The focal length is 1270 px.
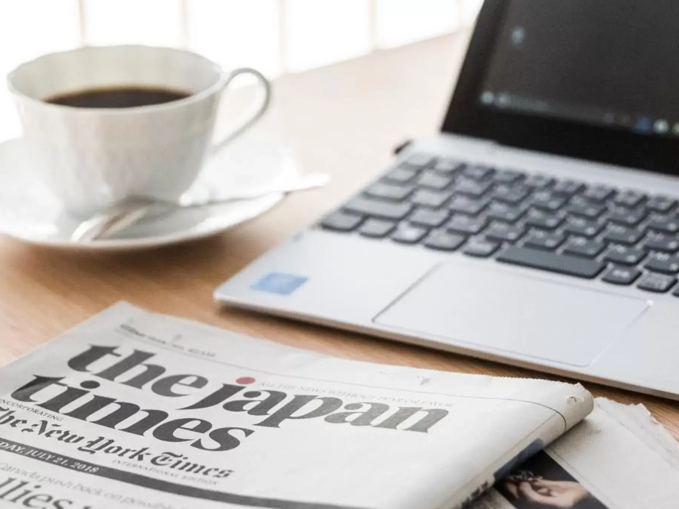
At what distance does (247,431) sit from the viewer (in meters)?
0.56

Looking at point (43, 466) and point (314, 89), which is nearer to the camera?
point (43, 466)

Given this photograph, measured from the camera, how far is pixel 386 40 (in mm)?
2144

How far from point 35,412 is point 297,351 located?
132 mm

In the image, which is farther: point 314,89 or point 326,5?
point 326,5

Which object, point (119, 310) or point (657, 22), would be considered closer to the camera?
point (119, 310)

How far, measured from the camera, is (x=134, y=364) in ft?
2.08

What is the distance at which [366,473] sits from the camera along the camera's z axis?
1.64 ft

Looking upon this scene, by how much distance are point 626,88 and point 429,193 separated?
0.15 meters

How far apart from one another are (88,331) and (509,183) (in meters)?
0.29

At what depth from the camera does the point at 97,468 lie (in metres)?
0.53

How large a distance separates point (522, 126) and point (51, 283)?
1.07 ft

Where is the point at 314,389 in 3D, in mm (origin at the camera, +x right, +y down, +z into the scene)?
(-12, 63, 594)

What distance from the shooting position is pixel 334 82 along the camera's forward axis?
1102 millimetres

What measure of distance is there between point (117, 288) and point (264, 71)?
4.36ft

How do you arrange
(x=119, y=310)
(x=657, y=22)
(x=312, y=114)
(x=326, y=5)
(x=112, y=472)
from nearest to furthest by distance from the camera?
(x=112, y=472), (x=119, y=310), (x=657, y=22), (x=312, y=114), (x=326, y=5)

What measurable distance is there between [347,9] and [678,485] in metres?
1.70

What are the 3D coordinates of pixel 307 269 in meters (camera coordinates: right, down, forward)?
(-0.02, 0.01, 0.74)

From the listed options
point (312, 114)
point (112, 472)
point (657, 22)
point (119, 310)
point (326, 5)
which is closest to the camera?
point (112, 472)

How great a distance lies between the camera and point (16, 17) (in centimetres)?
184

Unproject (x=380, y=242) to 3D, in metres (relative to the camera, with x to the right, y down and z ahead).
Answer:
(0.02, -0.01, 0.76)

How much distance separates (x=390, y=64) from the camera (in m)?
1.15

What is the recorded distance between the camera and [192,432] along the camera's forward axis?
56 cm
